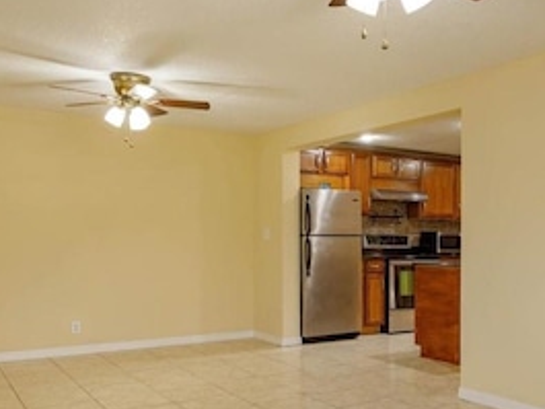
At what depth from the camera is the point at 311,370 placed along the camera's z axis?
5256mm

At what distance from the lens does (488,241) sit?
3.95 metres

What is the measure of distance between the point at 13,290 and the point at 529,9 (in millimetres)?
5001

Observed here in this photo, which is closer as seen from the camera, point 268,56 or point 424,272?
point 268,56

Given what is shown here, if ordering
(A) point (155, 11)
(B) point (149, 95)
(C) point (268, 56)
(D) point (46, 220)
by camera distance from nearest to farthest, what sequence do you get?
(A) point (155, 11) < (C) point (268, 56) < (B) point (149, 95) < (D) point (46, 220)

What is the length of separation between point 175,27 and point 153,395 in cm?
250

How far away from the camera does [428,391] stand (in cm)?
436

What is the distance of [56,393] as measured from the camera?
4845mm

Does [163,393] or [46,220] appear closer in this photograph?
[163,393]

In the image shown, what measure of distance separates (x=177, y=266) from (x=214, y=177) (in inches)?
39.6

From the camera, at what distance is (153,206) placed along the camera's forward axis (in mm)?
6745

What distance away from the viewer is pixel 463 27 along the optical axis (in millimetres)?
3284

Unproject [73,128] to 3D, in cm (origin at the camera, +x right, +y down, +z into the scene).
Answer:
(-172, -64, 645)

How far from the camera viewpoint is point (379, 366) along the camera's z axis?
531cm

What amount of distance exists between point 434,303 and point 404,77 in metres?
2.18

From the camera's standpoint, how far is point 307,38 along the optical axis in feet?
12.1

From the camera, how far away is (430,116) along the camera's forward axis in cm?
455

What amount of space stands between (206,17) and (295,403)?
241cm

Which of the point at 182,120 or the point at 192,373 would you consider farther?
the point at 182,120

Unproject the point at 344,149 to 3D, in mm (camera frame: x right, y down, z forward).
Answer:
(834, -611, 7236)

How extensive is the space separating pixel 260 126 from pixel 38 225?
2.21m

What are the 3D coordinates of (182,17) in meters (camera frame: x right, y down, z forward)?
(-0.41, -0.91, 3.51)

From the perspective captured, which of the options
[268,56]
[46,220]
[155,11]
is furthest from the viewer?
[46,220]
